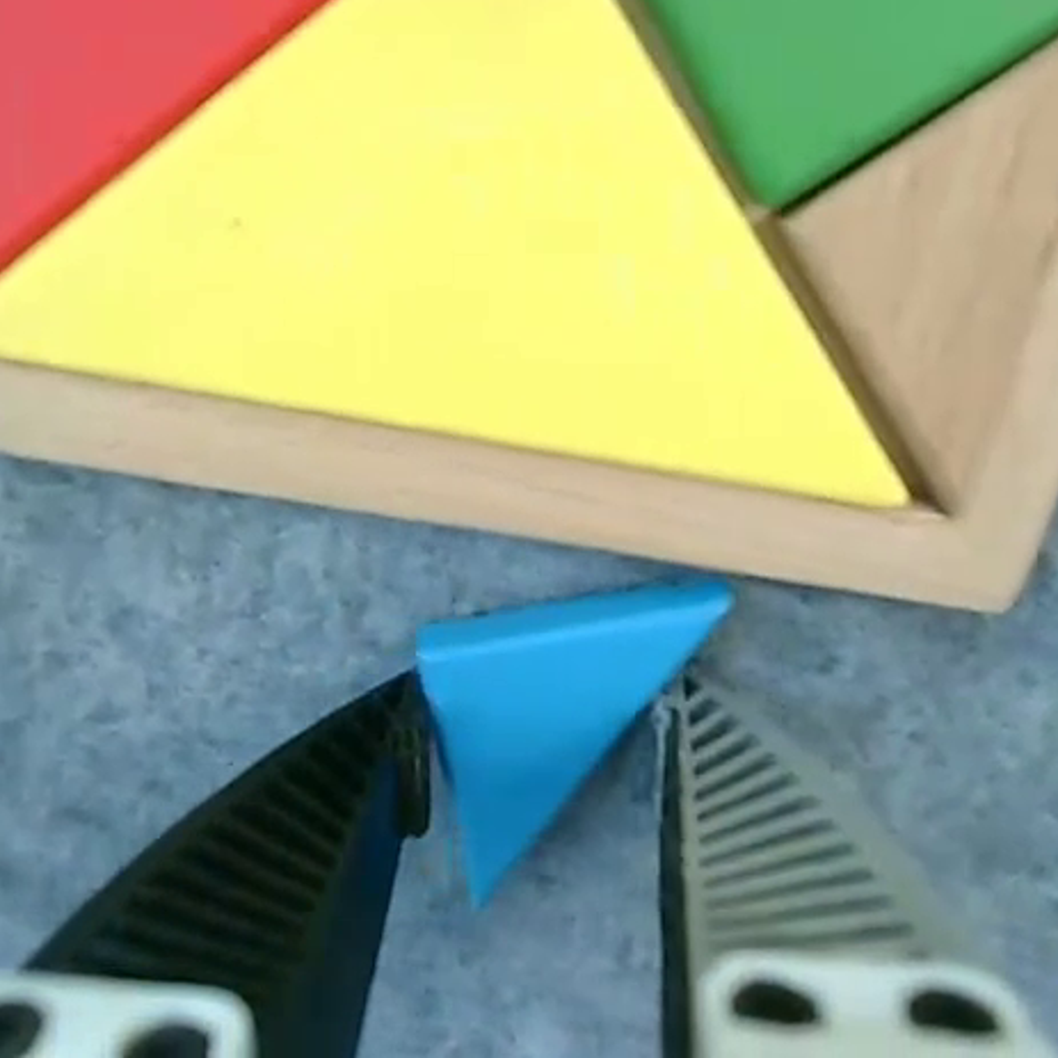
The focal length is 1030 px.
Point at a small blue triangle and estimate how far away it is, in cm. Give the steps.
Position in the image: (547, 672)
Endpoints: (454, 619), (609, 751)
Span in the image = √((609 - 454)² + (751 - 619)²) = 204 px
Real span ≈ 2.2 cm
Distance = focal length · real span / span in the image = 1030 · 2.2 / 204 = 11.1 cm
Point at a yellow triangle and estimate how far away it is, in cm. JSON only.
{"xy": [446, 261], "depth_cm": 8.6}
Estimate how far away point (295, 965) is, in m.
0.080
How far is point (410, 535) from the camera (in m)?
0.108
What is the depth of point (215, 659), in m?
0.115
